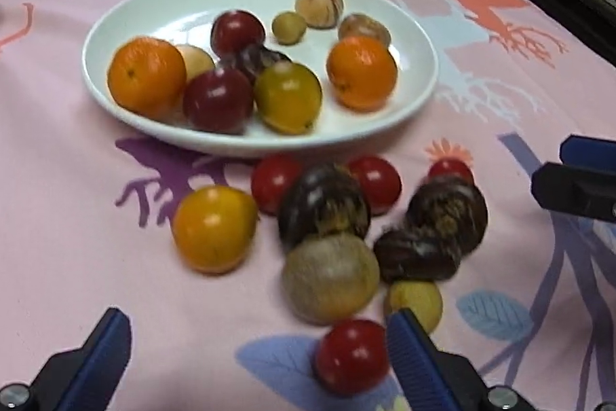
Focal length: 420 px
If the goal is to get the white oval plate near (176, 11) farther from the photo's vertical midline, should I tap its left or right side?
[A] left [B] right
B
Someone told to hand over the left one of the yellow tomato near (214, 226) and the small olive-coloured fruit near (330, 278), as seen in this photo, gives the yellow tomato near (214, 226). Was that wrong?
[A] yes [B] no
B
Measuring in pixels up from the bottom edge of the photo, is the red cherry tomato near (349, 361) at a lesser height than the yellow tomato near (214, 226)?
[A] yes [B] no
A
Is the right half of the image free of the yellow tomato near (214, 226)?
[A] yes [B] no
A
